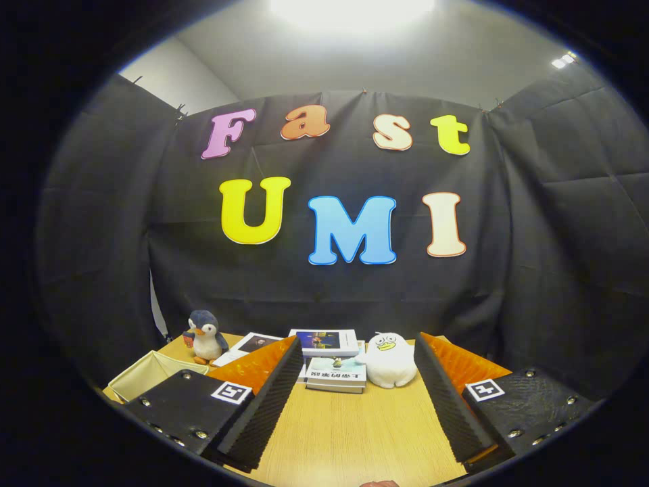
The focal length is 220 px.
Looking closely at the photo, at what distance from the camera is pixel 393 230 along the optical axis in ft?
2.956

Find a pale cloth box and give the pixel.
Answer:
(149, 379)

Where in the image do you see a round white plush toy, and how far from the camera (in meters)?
(390,360), 0.502 meters

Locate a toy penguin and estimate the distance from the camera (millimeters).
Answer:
(205,335), 582 millimeters

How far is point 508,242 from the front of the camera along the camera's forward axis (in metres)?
0.783

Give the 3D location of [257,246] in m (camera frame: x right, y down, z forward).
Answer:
(-0.294, 0.013, 0.946)

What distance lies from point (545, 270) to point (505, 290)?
9.49 inches

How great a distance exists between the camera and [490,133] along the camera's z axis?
0.835 meters

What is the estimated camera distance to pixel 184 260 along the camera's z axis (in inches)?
38.12

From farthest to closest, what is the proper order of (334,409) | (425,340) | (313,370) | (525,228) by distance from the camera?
(525,228) > (313,370) > (334,409) > (425,340)

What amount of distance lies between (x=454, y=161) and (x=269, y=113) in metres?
0.986

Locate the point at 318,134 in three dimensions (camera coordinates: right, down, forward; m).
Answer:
(-0.046, -0.591, 0.942)

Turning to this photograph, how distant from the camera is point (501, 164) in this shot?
0.815 meters

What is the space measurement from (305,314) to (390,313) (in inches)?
14.86

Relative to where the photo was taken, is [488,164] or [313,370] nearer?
[313,370]

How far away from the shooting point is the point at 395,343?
21.19 inches

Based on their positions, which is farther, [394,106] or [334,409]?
[394,106]

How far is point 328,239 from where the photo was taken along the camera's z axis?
92.4 cm

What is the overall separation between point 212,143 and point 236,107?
287mm

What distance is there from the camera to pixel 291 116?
95.7cm
